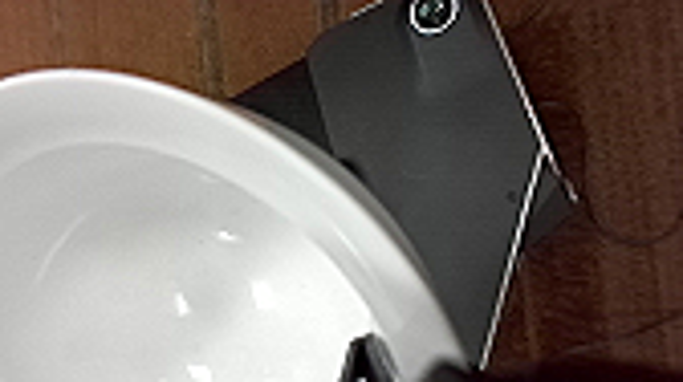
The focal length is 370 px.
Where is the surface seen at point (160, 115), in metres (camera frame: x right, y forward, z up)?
(-0.056, 0.114, 0.023)

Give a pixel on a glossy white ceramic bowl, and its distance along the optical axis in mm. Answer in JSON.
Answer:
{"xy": [184, 253], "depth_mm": 158}

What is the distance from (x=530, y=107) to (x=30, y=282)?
411 millimetres

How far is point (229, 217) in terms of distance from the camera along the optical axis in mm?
150

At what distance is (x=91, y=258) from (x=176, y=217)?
0.133 feet

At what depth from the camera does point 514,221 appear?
365mm

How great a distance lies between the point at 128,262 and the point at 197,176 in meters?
0.053

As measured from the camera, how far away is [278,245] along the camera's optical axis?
0.152 meters

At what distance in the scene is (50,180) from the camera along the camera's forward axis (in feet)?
0.463

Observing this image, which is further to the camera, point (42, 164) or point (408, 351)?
point (42, 164)

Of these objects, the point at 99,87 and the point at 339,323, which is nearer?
the point at 99,87

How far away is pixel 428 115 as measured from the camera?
423mm

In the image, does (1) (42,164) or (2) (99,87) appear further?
(1) (42,164)

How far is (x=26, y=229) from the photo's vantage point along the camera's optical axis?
0.480ft

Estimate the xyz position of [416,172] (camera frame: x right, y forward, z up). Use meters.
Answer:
(0.087, 0.421, 0.021)

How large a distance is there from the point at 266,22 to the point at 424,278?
0.783 m

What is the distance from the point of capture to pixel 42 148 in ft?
0.433

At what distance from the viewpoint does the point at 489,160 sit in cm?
38.5
